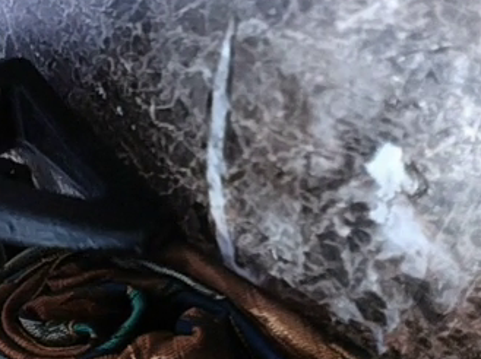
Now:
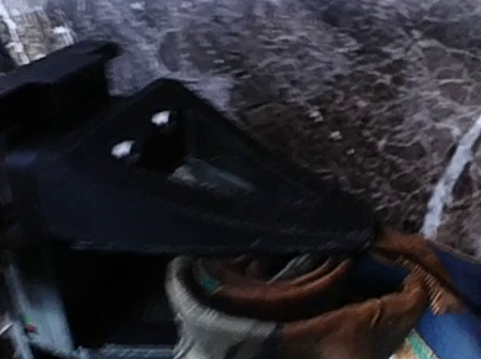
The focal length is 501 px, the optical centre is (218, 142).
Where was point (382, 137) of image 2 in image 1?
[150, 102]
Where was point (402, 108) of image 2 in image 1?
[157, 60]
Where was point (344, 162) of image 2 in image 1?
[131, 142]
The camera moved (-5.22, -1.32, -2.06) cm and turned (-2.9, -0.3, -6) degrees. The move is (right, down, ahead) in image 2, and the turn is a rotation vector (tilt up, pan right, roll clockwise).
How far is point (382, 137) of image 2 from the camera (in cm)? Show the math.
In image 1: (150, 102)
Lens distortion: too large to triangulate
Estimated depth ≈ 11.9 cm
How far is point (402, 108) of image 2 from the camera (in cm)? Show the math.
In image 1: (157, 60)
Lens distortion: too large to triangulate
Estimated depth ≈ 11.2 cm
